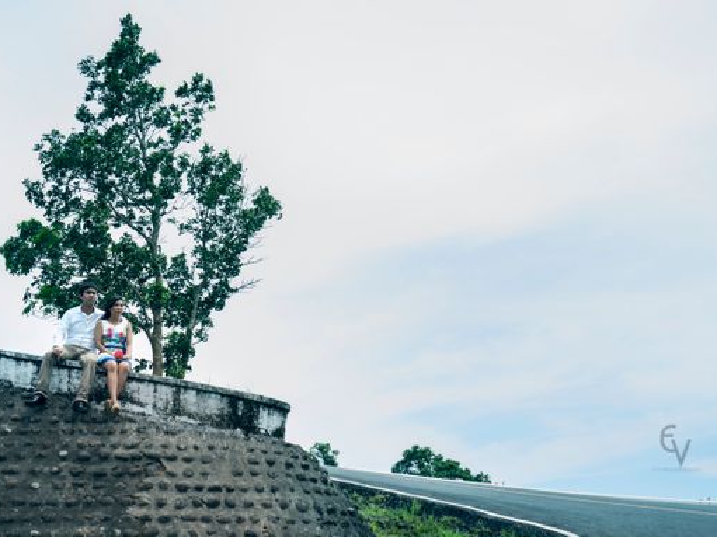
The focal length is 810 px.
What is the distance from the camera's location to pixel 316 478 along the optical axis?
11510 millimetres

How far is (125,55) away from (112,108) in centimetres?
146

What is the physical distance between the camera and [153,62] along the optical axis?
21.0 meters

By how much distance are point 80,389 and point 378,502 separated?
9253 mm

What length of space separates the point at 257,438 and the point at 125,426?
1.96 m

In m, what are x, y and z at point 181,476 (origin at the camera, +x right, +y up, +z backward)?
(-2.16, -2.54, -9.94)

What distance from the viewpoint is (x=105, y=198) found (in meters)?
20.2

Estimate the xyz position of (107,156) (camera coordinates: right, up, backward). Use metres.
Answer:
(-6.19, 2.76, -19.98)

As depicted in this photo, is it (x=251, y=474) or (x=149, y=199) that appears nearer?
(x=251, y=474)

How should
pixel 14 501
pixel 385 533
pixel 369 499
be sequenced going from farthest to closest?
pixel 369 499, pixel 385 533, pixel 14 501

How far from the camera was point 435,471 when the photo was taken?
33.8 meters

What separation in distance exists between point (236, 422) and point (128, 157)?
10951 millimetres

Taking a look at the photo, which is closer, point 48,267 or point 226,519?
point 226,519

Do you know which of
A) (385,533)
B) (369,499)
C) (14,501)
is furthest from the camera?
(369,499)

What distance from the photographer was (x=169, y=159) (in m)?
20.6

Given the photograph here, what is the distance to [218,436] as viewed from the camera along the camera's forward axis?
36.0 ft

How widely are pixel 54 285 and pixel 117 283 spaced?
1.52 metres

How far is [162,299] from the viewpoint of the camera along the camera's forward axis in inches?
745

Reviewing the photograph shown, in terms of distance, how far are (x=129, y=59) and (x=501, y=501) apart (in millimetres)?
14170

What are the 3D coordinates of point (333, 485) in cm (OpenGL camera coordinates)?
(-37, -320, -1197)

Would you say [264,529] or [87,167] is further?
[87,167]

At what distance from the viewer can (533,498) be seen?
19235 mm

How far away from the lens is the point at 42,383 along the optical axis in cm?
1030
